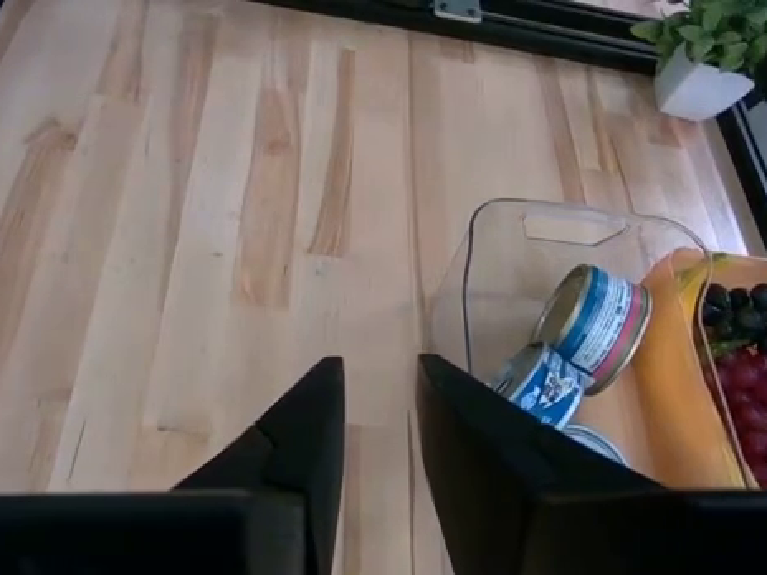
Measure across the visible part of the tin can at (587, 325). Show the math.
Actual size ≈ 6.8 cm
Edges: (547, 304), (633, 350)
Size in the image = √((633 - 547)² + (350 - 304)²) = 98 px
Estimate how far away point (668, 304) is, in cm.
38.9
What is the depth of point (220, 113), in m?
0.460
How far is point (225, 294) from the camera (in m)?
0.388
